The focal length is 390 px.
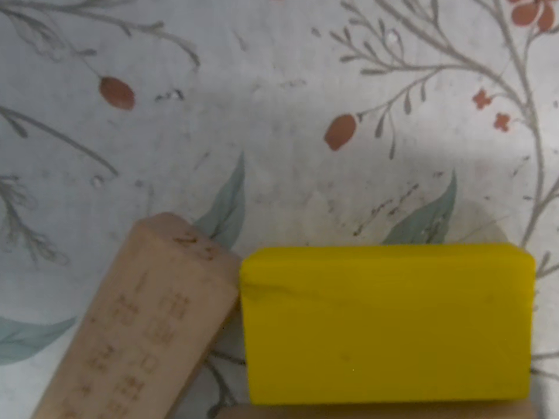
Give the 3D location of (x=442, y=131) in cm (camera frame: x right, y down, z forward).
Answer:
(3.6, -1.6, 8.2)

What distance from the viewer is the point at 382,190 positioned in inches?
3.42

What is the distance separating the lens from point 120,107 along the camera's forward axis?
9.8cm

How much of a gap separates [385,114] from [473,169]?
0.02 metres

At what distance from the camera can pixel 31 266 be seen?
10.8cm

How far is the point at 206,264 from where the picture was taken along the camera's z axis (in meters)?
0.09

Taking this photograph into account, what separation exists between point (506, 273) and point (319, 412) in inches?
2.00

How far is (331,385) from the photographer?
0.08 meters

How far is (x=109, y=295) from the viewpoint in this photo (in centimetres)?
8.9

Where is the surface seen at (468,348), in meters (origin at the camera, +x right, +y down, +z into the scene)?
(0.039, 0.027, 0.073)

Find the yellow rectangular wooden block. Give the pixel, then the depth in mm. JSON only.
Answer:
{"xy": [387, 325], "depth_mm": 76}

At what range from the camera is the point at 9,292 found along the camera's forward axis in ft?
0.36

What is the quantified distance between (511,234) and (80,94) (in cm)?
10.0

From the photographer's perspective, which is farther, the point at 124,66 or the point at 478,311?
the point at 124,66

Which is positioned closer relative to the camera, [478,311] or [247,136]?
[478,311]

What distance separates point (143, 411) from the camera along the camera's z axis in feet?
0.30
